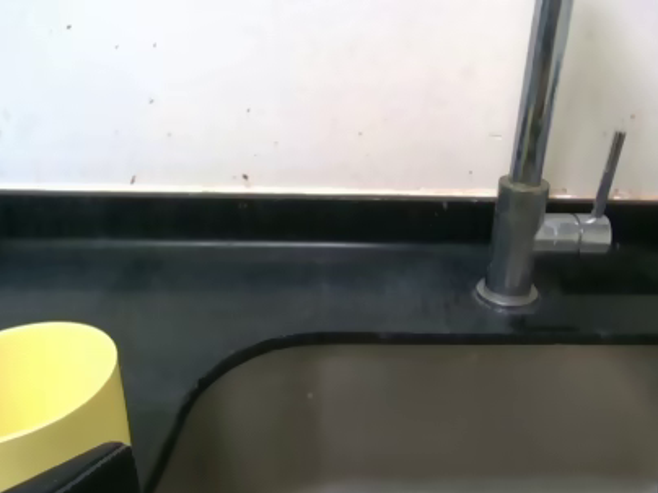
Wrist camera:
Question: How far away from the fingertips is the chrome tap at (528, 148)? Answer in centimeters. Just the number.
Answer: 32

